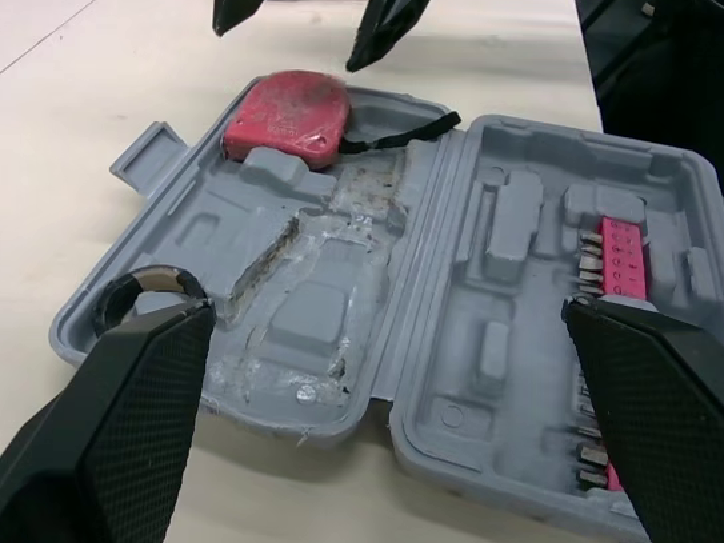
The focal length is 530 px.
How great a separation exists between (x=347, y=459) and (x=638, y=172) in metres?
0.201

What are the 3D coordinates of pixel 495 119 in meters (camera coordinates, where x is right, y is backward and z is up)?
(0.069, -0.271, 0.079)

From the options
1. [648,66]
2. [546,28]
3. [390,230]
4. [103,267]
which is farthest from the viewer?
[648,66]

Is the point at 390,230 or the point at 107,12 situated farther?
the point at 107,12

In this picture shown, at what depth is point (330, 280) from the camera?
213 millimetres

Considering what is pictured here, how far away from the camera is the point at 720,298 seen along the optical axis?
0.203m

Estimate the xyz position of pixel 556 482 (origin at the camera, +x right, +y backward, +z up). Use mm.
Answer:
(60, -162, -65)

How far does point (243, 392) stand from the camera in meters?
0.178

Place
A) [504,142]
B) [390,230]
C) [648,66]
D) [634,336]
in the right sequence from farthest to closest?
[648,66] → [504,142] → [390,230] → [634,336]

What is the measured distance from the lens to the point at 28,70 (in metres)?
0.337

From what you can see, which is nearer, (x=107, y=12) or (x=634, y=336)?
(x=634, y=336)

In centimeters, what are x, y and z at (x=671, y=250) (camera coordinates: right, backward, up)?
(13.1, -22.2, 0.9)

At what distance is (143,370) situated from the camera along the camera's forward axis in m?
0.068

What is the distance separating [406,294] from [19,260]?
17.2 centimetres

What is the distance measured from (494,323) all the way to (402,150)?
0.116 m

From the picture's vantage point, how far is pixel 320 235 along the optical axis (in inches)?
9.06

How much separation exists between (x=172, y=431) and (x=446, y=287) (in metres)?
0.140

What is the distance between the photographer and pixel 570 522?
0.493 ft

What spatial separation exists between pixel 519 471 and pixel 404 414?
0.040 meters

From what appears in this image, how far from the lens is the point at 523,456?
0.167 metres

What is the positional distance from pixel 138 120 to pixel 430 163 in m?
0.172

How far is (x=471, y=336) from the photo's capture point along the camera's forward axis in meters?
0.194
